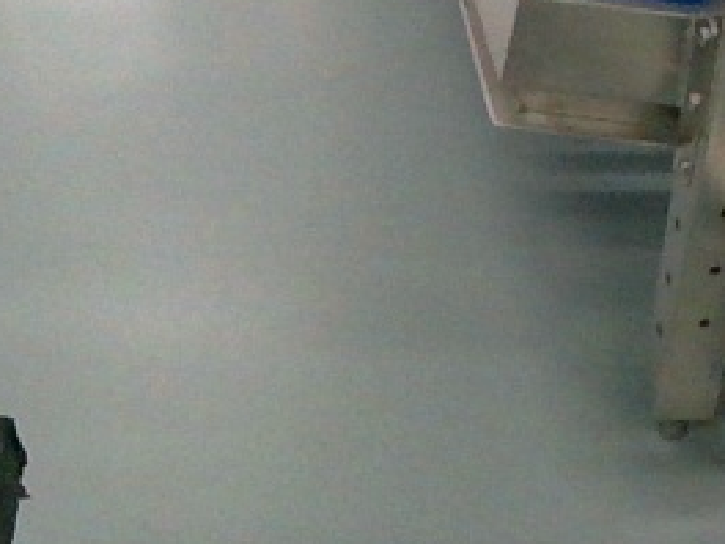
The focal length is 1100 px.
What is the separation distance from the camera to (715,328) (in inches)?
33.62

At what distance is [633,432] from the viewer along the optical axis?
94.2 centimetres

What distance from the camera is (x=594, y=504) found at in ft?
2.865

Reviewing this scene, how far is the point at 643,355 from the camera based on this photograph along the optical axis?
1.026 meters
